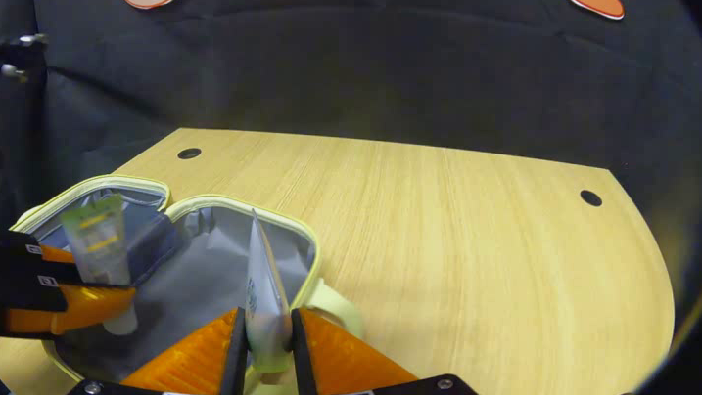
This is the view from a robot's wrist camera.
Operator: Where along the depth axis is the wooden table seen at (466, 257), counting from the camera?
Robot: Roughly 39.7 centimetres.
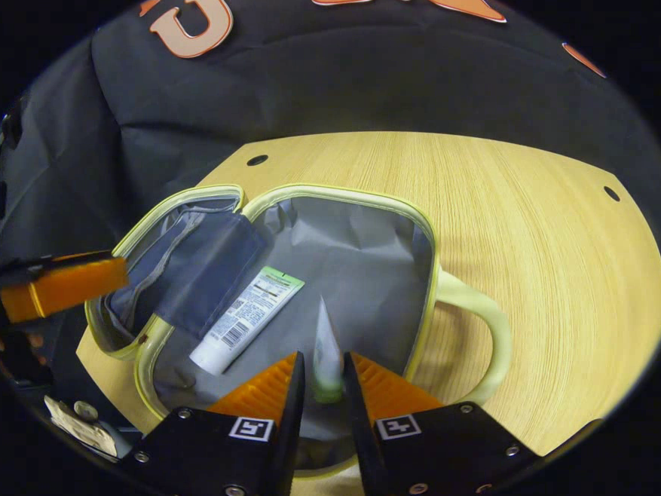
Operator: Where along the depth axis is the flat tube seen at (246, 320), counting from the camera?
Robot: Roughly 22.3 centimetres.
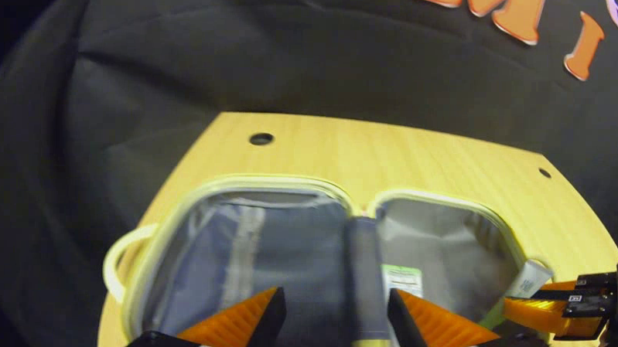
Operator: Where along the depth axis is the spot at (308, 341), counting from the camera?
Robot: Roughly 18.4 centimetres.
